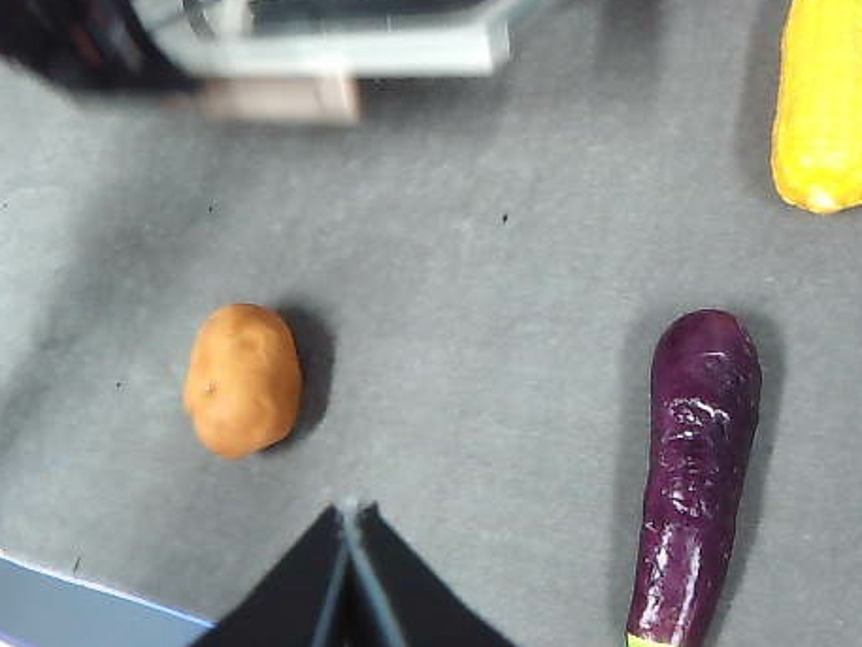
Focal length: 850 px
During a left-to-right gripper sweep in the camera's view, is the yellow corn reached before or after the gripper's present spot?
After
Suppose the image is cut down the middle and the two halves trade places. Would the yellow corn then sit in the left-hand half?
Yes
